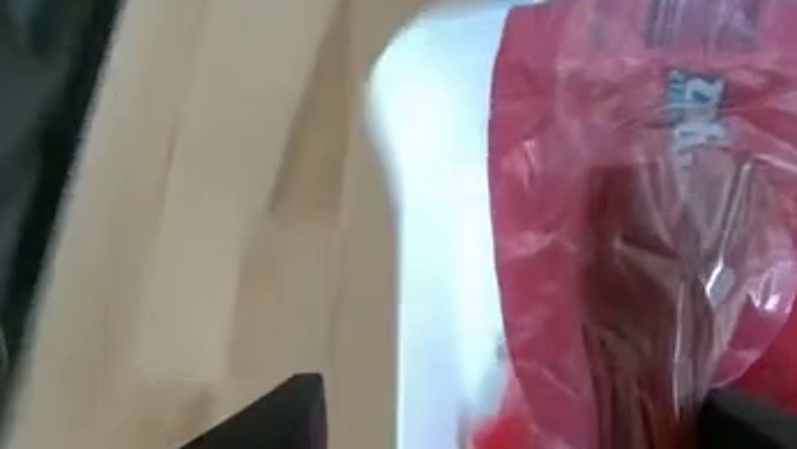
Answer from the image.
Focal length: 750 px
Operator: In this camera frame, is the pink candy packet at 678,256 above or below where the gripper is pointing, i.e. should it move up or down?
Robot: Move up in the image.
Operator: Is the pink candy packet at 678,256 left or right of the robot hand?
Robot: For the pink candy packet at 678,256, it's right.
